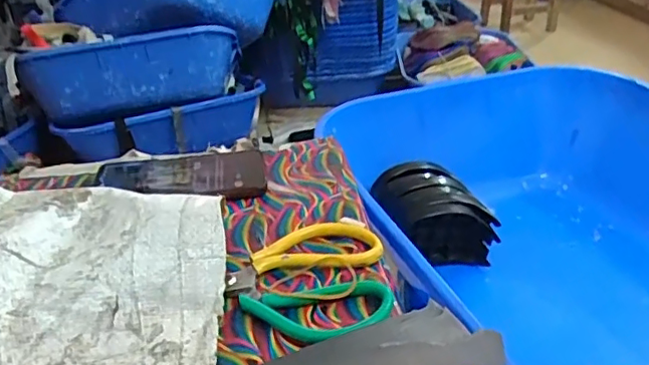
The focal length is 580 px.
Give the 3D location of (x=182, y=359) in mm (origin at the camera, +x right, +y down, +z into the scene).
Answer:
(-93, 117, 380)

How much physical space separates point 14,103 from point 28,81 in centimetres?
23.5

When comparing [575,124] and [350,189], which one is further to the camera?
[575,124]

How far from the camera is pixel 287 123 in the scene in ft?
7.567

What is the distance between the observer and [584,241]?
83.4 centimetres

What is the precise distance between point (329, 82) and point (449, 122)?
146.5 centimetres

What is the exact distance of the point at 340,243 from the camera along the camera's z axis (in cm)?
47.6

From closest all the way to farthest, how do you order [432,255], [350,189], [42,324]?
[42,324]
[350,189]
[432,255]

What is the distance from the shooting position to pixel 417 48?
2714mm

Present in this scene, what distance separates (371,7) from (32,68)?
1.247 meters

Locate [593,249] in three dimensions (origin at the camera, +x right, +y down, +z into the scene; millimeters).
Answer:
(381, 95, 820)

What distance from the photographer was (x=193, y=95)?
1.624m

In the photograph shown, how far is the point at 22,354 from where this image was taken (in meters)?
0.388

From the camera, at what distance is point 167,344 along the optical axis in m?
0.389

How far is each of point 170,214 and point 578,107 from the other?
72.8 cm

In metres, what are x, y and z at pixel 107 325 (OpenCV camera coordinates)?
(-0.150, 0.099, 0.402)

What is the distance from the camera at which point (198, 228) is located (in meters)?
0.426

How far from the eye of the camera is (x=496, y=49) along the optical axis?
101.87 inches

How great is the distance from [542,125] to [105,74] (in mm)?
1155

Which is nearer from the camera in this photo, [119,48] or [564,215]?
[564,215]

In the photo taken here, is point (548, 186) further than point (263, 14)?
No

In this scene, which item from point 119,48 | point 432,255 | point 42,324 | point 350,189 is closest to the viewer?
point 42,324

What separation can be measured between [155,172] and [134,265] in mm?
164
